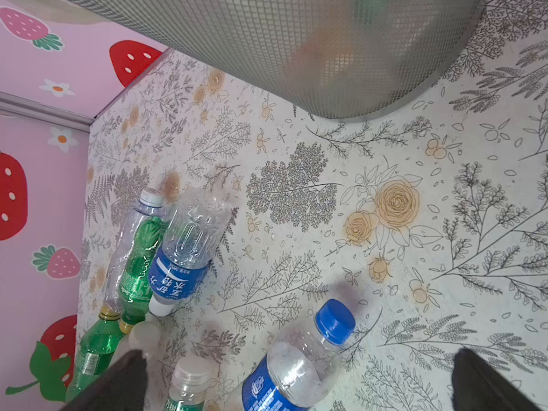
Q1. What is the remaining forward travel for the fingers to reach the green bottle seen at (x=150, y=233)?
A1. 29.8 cm.

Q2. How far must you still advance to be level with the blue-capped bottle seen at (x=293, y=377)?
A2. 10.3 cm.

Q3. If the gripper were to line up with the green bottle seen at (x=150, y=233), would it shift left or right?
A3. Left.

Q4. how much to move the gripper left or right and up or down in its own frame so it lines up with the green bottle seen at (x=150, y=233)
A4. Left 19.9 cm and down 15.4 cm.

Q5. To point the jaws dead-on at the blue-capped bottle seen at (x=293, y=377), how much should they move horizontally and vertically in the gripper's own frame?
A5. Left 0.3 cm and down 15.5 cm.

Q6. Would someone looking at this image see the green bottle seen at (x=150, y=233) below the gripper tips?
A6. No.

